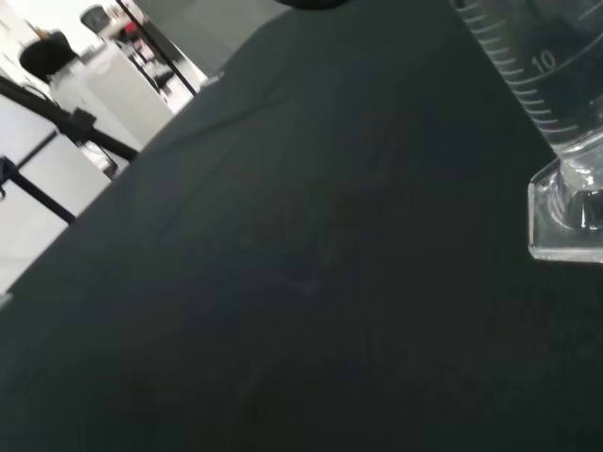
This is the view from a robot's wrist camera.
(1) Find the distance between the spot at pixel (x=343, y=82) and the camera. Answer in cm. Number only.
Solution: 50.1
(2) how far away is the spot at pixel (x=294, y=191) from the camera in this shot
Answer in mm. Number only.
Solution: 394
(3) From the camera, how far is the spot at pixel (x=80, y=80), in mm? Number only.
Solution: 2366
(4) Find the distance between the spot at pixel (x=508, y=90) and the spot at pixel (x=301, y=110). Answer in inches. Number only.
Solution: 8.5
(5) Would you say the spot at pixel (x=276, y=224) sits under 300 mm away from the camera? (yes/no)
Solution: No
